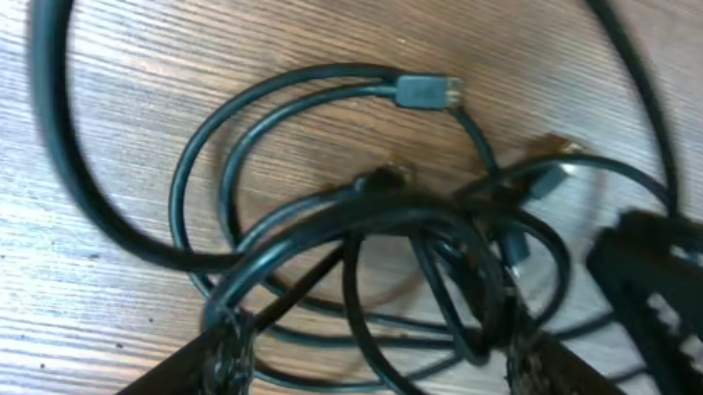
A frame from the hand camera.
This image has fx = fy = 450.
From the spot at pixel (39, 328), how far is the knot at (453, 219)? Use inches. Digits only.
7.9
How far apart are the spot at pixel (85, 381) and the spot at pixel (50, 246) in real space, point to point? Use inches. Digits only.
3.0
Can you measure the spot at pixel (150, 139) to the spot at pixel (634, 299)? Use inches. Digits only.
7.5
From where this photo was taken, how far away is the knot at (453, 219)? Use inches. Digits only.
5.3
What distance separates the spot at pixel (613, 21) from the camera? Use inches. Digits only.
7.6
